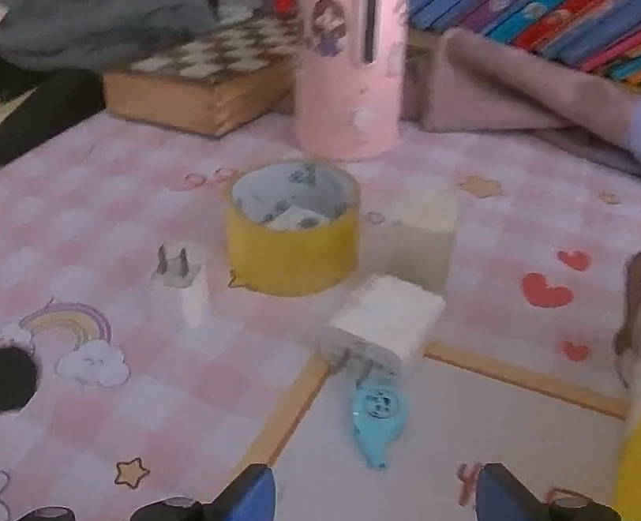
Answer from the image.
A straight line from the cream cube at (426, 222) to the small white plug at (178, 283) would be 13.5 centimeters long.
The camera is separated from the point at (616, 129) by 46.9 centimeters.
The estimated depth of the white charger block at (391, 323) from the camera is 28.5 centimeters.
As far as I can tell, the cream cube at (426, 222) is 31.0 centimeters from the camera.
The depth at the small white plug at (178, 283) is 30.8 centimeters.
The estimated depth of the blue teardrop correction tape at (376, 417) from the camera is 25.8 centimeters.
In this image, the depth of the point at (414, 333) is roughly 28.1 centimeters.
